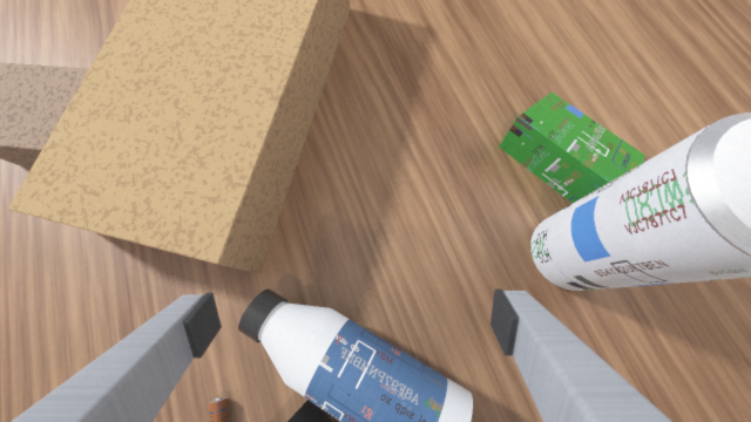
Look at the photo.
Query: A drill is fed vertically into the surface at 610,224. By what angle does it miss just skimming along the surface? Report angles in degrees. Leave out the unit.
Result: 0
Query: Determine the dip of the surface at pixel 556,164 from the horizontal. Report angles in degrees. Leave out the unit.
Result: 90
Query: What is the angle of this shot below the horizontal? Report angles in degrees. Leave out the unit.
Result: 73
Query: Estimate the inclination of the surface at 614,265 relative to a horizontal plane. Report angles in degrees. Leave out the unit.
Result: 90
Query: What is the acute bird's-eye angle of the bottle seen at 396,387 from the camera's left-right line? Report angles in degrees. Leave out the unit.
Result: 29
